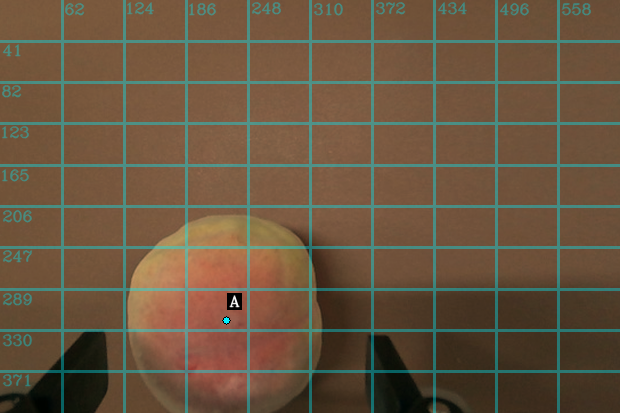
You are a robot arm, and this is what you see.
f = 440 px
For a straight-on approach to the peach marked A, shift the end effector 3 millimeters to the left and 19 millimeters up.
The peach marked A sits 139 millimeters from the camera.
